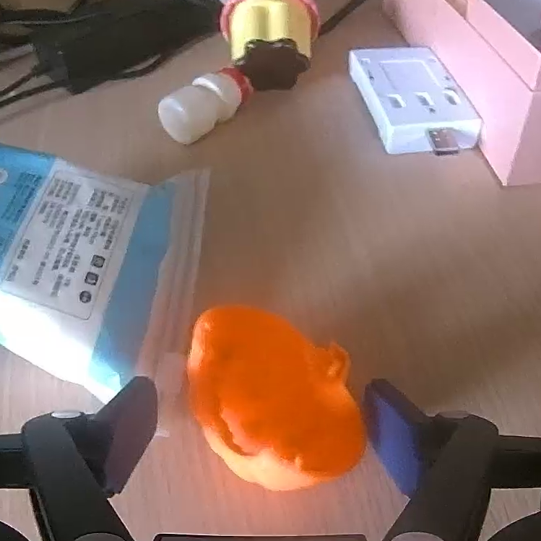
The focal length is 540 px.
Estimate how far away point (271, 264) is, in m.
0.210
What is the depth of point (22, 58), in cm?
33.8
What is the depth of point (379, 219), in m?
0.222
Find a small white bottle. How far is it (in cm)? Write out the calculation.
Position in the image: (193, 109)
Endpoints: (191, 83), (218, 123)
Apparent span = sqrt((218 - 191)**2 + (123 - 83)**2) = 48 px
True span ~ 2.4 cm
Depth = focal length * true span / apparent span = 540 * 2.4 / 48 = 27.0 cm
